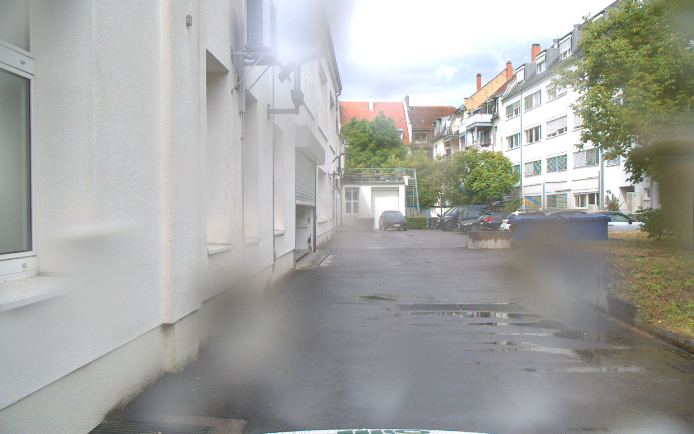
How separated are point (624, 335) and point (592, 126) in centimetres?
618

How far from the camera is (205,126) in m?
6.68

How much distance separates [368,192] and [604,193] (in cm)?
1940

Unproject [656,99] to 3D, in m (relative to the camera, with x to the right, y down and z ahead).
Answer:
(5.95, -2.12, 11.41)

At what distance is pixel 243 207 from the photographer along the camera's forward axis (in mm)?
8561

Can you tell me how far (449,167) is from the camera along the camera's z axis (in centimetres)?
5716

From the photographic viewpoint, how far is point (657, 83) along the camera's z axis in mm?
11328

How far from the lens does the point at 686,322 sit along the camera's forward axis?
7618 mm

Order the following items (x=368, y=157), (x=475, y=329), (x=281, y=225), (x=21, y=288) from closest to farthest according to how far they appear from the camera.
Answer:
(x=21, y=288) < (x=475, y=329) < (x=281, y=225) < (x=368, y=157)

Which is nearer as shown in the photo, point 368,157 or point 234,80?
point 234,80

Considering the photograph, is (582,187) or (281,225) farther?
(582,187)

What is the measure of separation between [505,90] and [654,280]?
57.2 metres

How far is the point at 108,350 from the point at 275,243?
330 inches

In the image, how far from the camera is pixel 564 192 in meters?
48.3

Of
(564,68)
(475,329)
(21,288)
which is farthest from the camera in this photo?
(564,68)

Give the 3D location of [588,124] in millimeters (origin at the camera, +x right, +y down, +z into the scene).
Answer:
(5117, -1847, 12675)

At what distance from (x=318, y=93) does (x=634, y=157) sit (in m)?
16.6

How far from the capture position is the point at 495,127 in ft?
215

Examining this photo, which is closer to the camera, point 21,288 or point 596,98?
point 21,288

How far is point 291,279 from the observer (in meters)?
13.6

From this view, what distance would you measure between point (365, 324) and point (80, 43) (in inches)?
216

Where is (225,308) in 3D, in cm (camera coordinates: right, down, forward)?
(-165, 118, 760)

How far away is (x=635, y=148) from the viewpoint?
39.8ft
